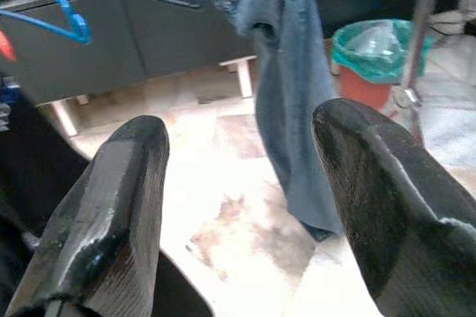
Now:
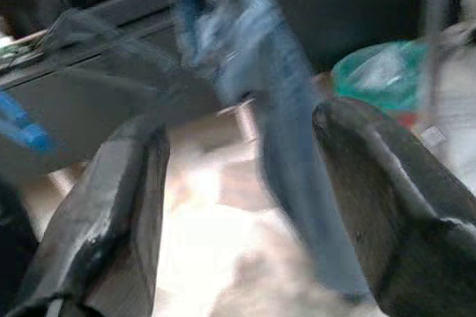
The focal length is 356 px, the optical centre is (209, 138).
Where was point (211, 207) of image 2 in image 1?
[204, 152]
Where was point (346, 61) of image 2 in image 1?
[347, 29]
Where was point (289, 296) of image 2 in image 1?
[266, 228]
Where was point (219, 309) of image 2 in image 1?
[200, 235]
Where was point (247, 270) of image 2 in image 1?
[230, 206]
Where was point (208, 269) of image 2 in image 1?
[194, 202]
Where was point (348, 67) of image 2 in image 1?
[348, 35]
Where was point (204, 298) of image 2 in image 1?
[188, 225]
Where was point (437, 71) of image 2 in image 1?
[423, 37]
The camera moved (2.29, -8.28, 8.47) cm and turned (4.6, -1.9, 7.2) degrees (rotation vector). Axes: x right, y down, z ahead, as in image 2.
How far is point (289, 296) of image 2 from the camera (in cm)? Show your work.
Match in image 1: (266, 228)
Lens distortion: small
Corrected for the turn = (266, 228) rotated by (-4.6, 1.9, -7.2) degrees = (293, 251)
Shift in y = 251 - 296 = -45 px
Pixels from centre = 251 - 138 = 113 px
Depth = (focal length * move down - pixels from centre * move ahead) / shift = (356 * (-8.28) - 113 * 8.47) / (-45) = (-2947.68 - 957.11) / (-45) = -3904.79 / (-45) = 86.8 cm
